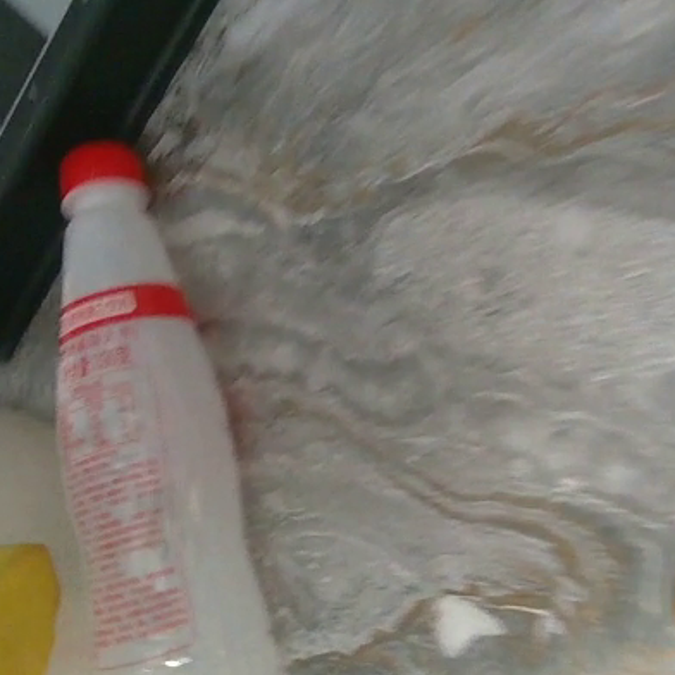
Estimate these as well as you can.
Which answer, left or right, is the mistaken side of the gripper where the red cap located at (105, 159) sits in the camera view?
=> right
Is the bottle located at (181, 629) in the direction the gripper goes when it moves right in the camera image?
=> no
